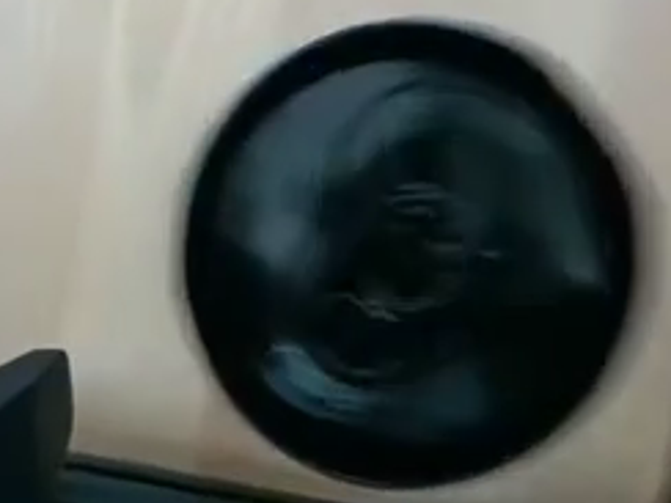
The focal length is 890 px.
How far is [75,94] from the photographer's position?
25.4 cm

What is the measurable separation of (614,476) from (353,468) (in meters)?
0.081

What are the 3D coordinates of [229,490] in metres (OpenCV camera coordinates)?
(-0.032, 0.072, 0.267)

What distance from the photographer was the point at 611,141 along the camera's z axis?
26.5 centimetres

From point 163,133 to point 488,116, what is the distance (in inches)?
3.73

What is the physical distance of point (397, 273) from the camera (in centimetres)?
26.7

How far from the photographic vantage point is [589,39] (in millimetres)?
260

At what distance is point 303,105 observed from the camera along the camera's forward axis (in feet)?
0.845

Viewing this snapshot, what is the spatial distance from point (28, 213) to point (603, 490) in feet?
0.638

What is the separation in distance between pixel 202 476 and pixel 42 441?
0.597ft

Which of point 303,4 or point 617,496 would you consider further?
point 617,496

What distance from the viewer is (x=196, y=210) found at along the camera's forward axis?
0.261 meters

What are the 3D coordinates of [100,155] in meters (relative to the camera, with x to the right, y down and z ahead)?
(-0.069, -0.028, 0.257)

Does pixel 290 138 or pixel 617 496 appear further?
pixel 617 496

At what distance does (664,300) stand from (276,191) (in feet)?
0.399

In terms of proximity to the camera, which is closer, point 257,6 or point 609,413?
point 257,6

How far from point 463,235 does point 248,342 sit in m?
0.071

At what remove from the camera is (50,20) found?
0.823 feet

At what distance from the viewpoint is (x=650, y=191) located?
10.53 inches

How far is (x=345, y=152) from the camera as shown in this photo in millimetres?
260

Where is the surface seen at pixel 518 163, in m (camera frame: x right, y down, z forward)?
(0.054, -0.026, 0.264)
